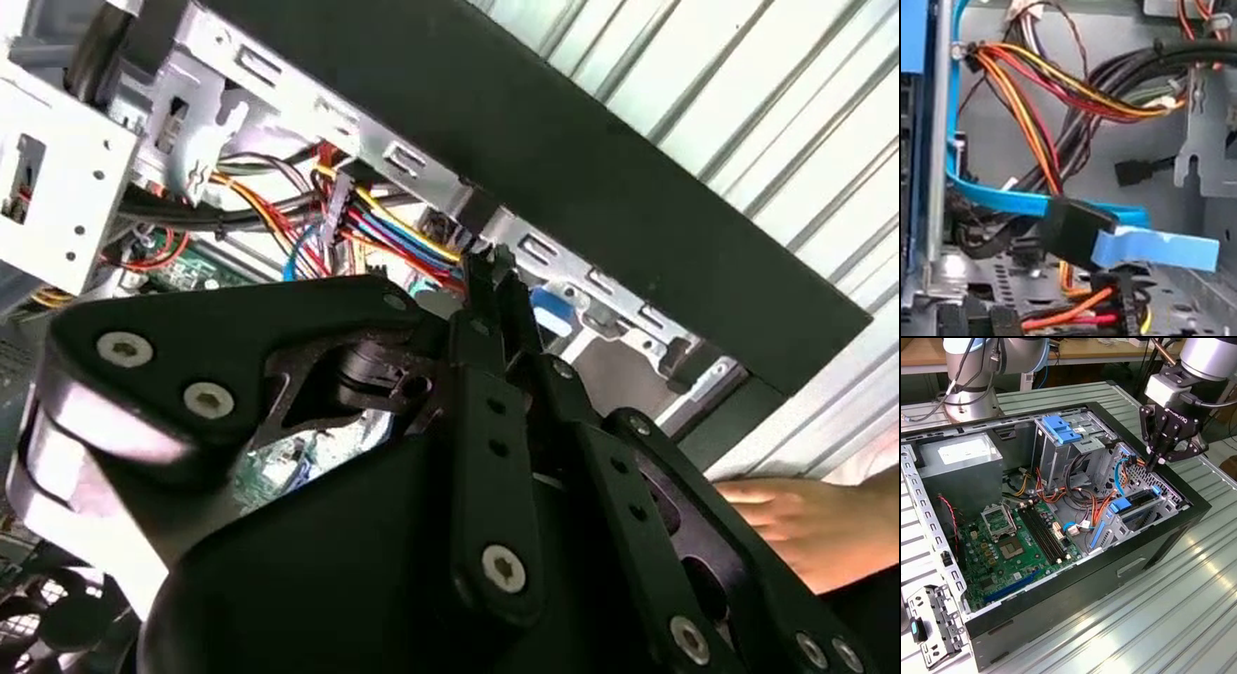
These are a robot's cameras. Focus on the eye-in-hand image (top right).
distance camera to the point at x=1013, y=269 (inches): 11.6
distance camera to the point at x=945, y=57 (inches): 7.4
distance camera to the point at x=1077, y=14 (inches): 13.2
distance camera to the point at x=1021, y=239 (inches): 10.9
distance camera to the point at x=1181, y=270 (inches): 11.9
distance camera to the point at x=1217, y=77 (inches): 11.8
